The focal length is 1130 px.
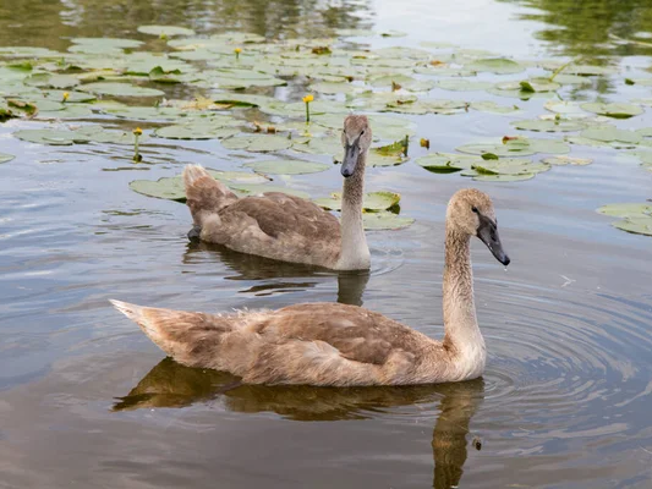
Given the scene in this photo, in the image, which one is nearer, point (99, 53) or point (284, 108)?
point (284, 108)

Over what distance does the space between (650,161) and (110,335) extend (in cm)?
747

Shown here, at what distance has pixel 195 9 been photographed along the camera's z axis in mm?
24969

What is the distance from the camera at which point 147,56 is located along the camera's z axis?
18.5m

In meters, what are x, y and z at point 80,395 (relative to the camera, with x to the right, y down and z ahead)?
(-1.66, 1.02, 7.64)

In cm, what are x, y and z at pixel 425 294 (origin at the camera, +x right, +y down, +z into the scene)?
(88, 44, 1002)

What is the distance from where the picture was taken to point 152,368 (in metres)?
8.22

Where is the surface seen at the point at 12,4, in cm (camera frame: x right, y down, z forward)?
(-669, -514, 2413)

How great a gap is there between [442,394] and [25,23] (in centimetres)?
1621

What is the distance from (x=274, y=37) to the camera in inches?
844

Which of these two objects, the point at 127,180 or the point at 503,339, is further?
the point at 127,180

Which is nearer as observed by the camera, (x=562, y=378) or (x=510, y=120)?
(x=562, y=378)

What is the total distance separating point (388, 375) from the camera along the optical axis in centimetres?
803

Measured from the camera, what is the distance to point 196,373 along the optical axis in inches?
322

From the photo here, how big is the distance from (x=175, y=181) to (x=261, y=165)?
3.51ft

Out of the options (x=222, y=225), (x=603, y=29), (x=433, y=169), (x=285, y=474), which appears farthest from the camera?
(x=603, y=29)

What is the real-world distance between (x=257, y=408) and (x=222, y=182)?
534 centimetres

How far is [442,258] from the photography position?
35.6 ft

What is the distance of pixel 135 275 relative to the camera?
1005 centimetres

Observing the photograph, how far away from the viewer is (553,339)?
8974mm

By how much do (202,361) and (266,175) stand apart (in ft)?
17.3

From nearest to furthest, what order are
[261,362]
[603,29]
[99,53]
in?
1. [261,362]
2. [99,53]
3. [603,29]

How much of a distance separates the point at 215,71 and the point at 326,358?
10.4 metres
